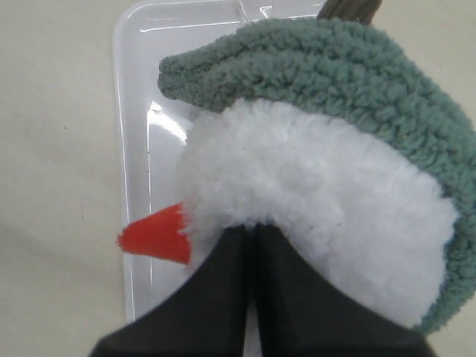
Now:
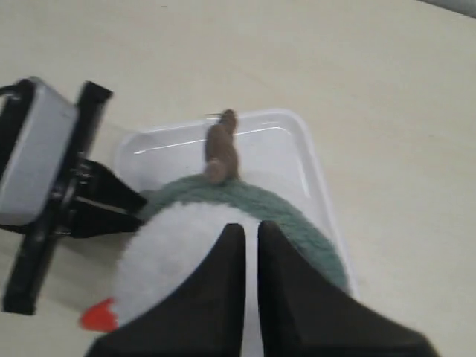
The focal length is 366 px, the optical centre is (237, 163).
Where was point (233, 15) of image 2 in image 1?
out of view
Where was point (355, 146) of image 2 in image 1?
[425, 53]
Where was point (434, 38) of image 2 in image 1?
out of view
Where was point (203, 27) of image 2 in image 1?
out of view
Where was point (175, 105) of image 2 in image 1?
out of view
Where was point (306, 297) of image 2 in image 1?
on the gripper
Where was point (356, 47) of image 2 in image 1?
out of view
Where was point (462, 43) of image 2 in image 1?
out of view
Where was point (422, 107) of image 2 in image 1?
out of view
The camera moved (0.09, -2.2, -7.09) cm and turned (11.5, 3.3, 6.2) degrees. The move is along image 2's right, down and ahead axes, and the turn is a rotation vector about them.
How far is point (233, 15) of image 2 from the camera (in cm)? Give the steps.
Match in image 1: out of view, so can't triangulate
Estimated depth ≈ 41.9 cm
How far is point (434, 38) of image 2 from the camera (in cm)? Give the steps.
Match in image 1: out of view, so can't triangulate
Estimated depth ≈ 42.8 cm
